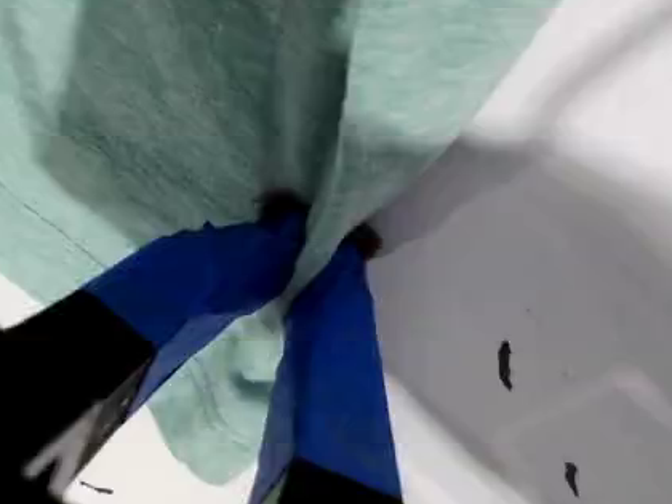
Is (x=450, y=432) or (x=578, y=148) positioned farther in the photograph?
(x=450, y=432)

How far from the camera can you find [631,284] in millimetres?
118

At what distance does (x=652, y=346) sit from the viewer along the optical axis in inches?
4.86

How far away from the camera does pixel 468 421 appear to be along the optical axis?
5.76 inches

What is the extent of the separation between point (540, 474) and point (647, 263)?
5.3 cm

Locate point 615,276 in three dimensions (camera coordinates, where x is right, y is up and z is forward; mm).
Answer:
(41, -4, 118)

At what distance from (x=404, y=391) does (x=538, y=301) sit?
0.034 metres

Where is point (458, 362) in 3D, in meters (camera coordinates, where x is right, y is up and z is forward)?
(0.021, -0.019, 0.138)

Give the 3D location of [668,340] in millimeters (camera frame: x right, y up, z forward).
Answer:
(50, -14, 122)

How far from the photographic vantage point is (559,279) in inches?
4.77

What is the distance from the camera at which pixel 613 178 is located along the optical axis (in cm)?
10.9

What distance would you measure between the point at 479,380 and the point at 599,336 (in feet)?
0.075

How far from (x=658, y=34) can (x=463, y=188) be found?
3.2cm

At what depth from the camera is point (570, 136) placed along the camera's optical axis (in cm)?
10.7

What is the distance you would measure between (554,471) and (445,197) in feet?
0.202

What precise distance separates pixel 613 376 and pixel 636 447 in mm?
17

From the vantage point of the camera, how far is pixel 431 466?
0.516 ft

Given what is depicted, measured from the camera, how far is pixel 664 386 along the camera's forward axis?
0.127 metres

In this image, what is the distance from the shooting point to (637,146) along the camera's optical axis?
105 mm
